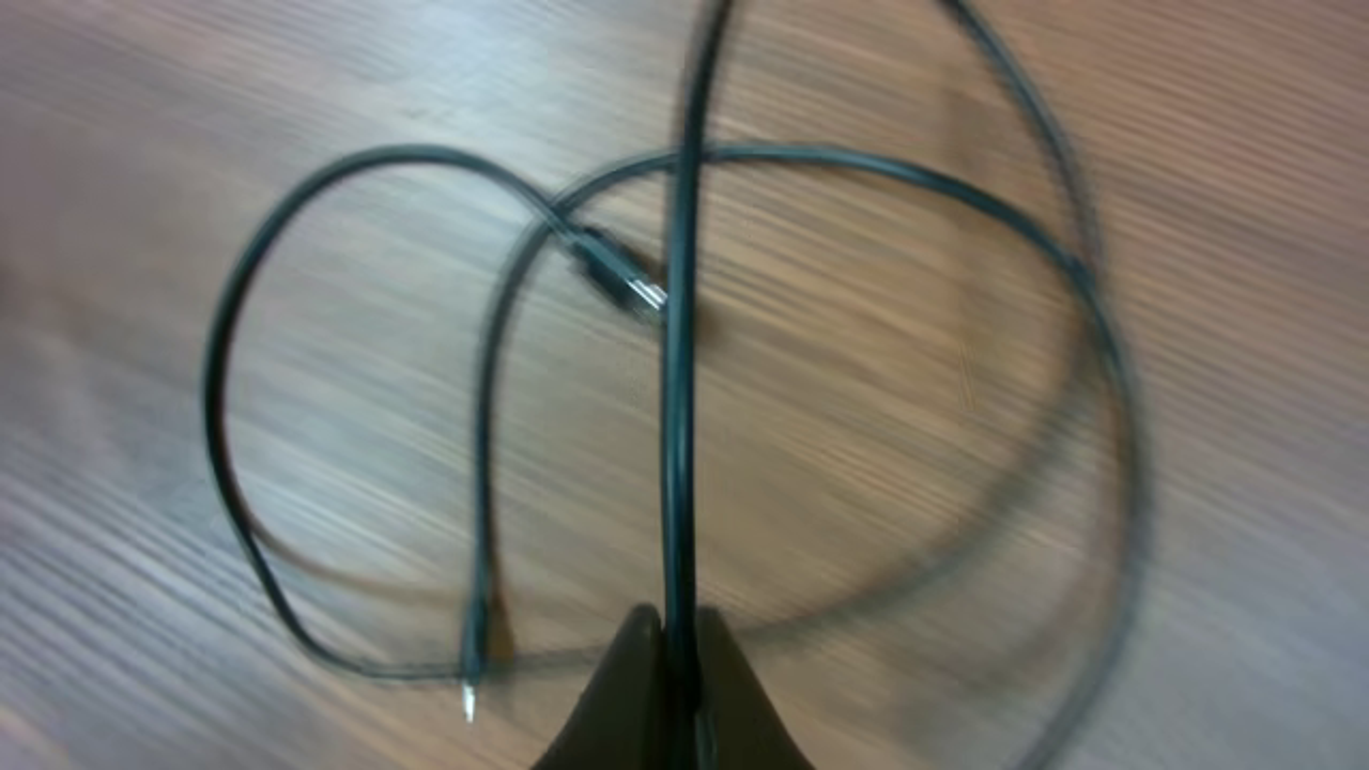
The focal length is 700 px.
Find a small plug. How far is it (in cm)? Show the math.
Pixel: (614, 270)
Endpoints: (603, 295), (641, 257)
Span in pixels = sqrt((641 - 603)^2 + (295 - 257)^2) = 54 px
Physical span ≈ 1.3 cm
Distance from the camera = focal length * physical span / span in pixels = 700 * 1.3 / 54 = 16.9 cm
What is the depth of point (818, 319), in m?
0.159
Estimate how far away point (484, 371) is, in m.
0.177
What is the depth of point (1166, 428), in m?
0.146
